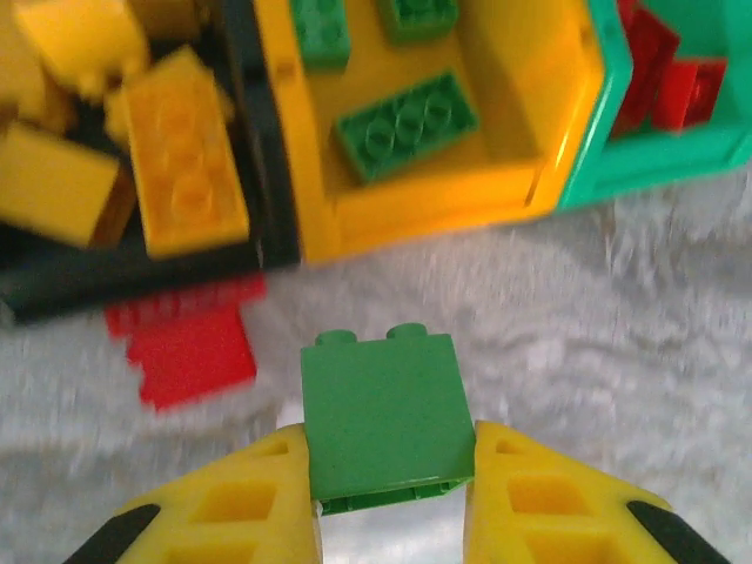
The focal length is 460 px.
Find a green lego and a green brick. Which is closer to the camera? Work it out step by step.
Green lego: pixel (390, 435), depth ≈ 8.5 cm
Green brick: pixel (411, 20), depth ≈ 22.3 cm
Comparison: 8.5 < 22.3
Answer: green lego
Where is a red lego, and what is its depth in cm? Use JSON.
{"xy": [690, 87], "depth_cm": 21.0}
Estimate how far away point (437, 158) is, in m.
0.23
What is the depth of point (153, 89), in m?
0.16
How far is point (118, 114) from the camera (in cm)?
17.3
